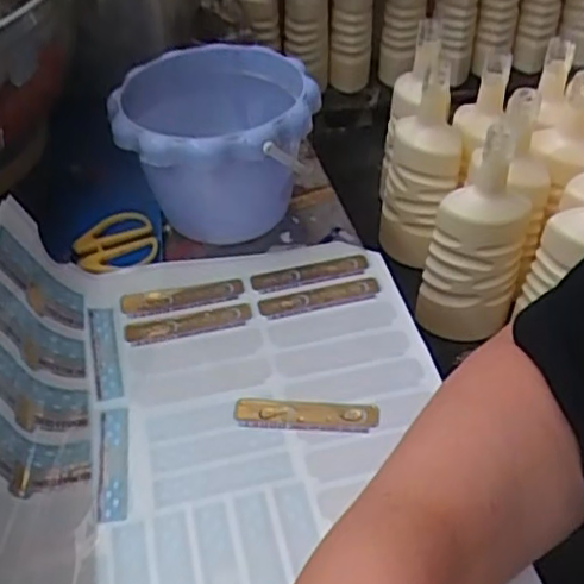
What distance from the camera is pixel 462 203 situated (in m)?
0.758

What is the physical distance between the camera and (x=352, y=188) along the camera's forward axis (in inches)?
46.09

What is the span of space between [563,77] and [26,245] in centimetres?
70.7

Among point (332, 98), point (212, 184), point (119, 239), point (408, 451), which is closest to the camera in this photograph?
point (408, 451)

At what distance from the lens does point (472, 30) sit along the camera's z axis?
146.0cm

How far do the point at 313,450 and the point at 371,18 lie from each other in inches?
42.68

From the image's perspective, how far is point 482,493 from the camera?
27.3cm

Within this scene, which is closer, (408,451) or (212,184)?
(408,451)

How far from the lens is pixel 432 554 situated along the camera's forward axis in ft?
0.781

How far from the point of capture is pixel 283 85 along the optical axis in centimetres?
58.1

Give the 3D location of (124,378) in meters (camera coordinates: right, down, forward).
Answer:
(-0.115, 0.060, 0.500)

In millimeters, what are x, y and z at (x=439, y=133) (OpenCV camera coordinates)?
(171, -183, 859)

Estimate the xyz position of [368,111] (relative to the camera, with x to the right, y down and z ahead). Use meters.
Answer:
(0.145, -0.344, 1.416)

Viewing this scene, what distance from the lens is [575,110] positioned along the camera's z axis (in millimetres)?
869

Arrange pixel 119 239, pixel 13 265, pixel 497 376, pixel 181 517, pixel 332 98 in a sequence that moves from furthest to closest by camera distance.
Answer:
pixel 332 98 → pixel 119 239 → pixel 13 265 → pixel 181 517 → pixel 497 376

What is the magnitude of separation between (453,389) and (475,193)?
0.467 meters

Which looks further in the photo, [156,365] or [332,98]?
[332,98]

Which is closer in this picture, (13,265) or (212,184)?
(13,265)

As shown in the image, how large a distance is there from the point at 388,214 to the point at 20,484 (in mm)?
645

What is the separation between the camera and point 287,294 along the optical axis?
554 mm

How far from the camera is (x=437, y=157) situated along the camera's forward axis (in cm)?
86.5

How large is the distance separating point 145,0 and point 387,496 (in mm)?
529
